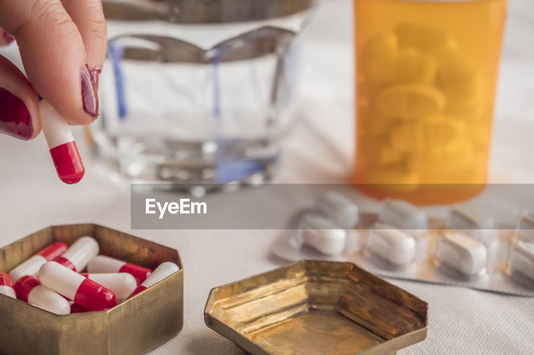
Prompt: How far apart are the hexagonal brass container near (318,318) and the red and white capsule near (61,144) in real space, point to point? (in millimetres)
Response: 66 millimetres

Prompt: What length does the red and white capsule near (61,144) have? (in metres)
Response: 0.018 metres

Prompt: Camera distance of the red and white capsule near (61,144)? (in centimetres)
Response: 20.3 centimetres

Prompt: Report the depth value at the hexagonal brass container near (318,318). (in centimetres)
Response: 21.5 centimetres

